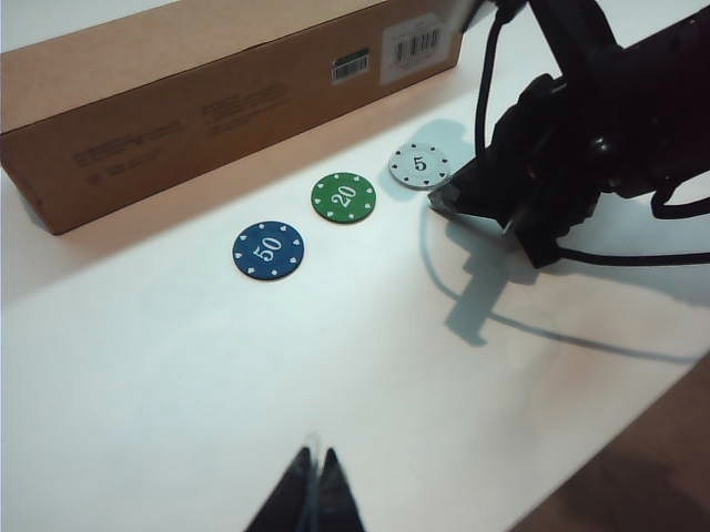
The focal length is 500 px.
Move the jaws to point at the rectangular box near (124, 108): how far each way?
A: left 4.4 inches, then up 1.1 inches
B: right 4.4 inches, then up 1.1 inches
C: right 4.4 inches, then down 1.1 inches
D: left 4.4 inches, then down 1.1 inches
A

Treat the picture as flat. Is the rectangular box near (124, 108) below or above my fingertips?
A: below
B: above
B

